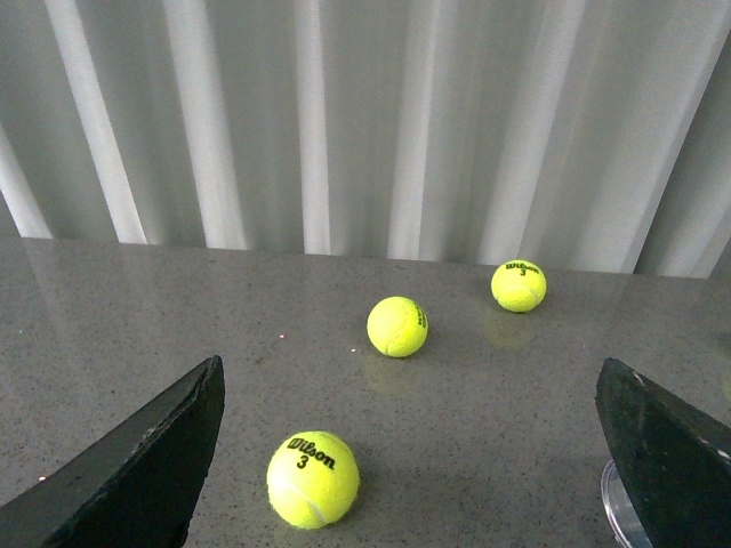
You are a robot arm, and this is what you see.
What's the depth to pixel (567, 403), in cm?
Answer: ~46.6 cm.
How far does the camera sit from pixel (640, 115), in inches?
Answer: ~23.4 in.
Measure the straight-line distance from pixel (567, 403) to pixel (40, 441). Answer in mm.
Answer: ~495 mm.
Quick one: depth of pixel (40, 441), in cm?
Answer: ~39.0 cm.
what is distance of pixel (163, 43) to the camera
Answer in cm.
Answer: ~57.1 cm.
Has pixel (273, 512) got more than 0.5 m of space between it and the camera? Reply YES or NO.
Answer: NO.
